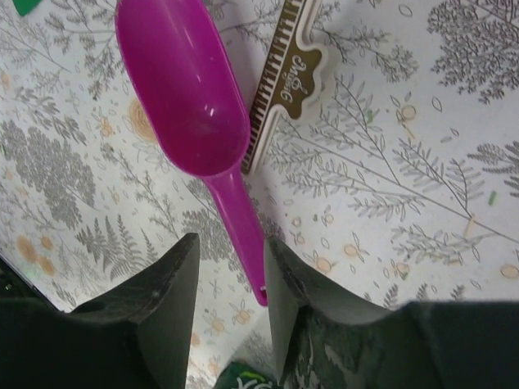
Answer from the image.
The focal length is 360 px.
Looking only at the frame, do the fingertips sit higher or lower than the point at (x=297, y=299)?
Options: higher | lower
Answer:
higher
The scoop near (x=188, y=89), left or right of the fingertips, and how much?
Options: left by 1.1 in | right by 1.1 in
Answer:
left by 1.1 in
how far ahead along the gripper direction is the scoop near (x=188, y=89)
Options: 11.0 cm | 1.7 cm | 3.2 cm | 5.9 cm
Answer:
11.0 cm
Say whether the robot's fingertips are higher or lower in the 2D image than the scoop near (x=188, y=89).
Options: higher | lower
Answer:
lower
